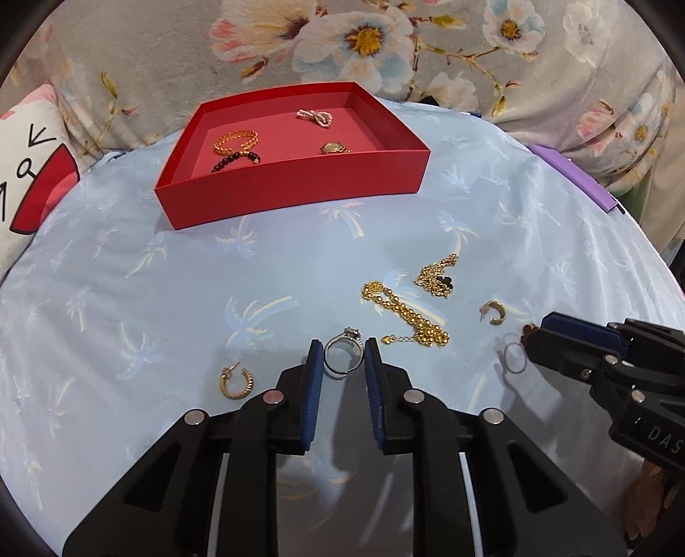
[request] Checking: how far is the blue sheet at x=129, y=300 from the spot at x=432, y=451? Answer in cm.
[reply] 20.6cm
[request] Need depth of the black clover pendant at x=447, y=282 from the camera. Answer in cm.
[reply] 16.8cm
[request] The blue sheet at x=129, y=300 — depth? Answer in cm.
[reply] 14.8cm
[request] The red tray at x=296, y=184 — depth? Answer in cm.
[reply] 20.5cm
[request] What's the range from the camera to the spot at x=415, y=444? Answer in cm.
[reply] 6.3cm
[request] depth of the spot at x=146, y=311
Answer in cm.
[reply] 14.4cm
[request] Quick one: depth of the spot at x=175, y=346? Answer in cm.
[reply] 13.0cm
